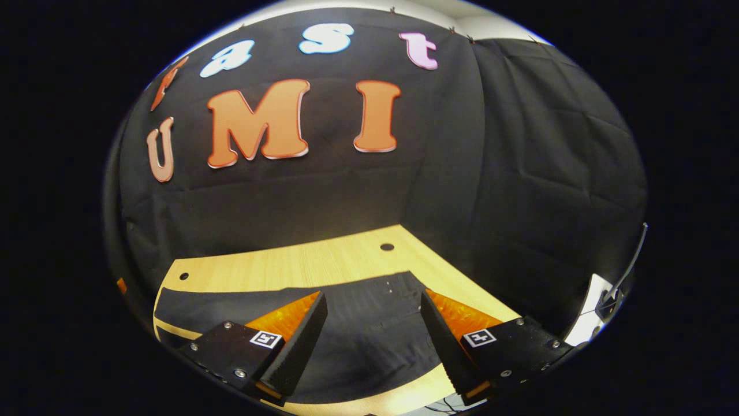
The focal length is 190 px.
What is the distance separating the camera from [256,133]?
42.0cm

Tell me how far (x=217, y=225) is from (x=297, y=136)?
0.47 m

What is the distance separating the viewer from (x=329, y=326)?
0.32m

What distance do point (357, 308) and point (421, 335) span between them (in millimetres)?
167

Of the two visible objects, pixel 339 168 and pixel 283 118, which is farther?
pixel 339 168

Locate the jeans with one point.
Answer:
(369, 329)

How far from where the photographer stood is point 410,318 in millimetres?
347

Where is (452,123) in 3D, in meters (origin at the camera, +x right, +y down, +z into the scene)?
(0.335, -0.420, 0.632)

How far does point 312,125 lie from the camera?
0.48m

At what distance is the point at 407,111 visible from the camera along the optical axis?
1.825 ft

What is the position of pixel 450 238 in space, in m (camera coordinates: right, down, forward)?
(0.424, 0.156, 0.928)

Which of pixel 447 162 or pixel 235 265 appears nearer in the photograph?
pixel 235 265

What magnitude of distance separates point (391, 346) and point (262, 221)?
0.58 meters

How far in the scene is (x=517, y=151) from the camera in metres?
0.58

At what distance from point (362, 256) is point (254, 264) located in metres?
0.39

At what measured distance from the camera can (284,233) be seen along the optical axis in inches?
24.51

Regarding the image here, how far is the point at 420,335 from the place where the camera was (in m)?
0.30

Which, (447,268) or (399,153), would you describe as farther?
(399,153)
